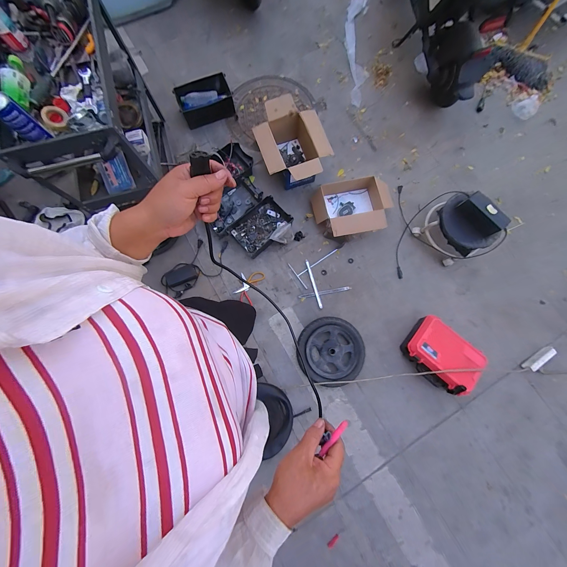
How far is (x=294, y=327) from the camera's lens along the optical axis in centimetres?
135.5

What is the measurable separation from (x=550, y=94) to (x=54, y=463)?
3020 mm

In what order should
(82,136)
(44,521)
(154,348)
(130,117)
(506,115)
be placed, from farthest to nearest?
(506,115) > (130,117) > (82,136) > (154,348) > (44,521)

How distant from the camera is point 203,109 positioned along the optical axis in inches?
62.06

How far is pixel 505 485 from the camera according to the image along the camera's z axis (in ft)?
4.041

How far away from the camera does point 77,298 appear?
0.668 ft

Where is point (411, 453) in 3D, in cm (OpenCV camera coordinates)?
(66.0, 87.2, 125.9)

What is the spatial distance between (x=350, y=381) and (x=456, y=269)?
3.050 feet

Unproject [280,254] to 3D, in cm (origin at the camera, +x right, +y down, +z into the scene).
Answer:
(-1.9, -17.2, 144.9)

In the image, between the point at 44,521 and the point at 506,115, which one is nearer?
the point at 44,521

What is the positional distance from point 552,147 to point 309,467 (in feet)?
8.367

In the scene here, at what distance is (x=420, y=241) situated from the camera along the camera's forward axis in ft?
4.910

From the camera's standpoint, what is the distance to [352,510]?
3.981 ft

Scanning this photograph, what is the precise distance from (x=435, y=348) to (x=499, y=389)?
1.482ft

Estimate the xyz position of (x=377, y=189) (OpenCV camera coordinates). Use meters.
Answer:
(0.551, -0.551, 1.442)

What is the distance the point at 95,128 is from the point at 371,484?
1869 millimetres

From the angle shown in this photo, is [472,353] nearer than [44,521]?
No

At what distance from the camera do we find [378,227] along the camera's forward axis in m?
1.341

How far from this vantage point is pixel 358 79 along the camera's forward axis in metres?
1.771

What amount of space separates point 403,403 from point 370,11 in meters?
2.860

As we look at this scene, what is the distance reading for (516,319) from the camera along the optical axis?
138.3 cm

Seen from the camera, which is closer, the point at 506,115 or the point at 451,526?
the point at 451,526

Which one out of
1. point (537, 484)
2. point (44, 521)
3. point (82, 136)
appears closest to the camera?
point (44, 521)
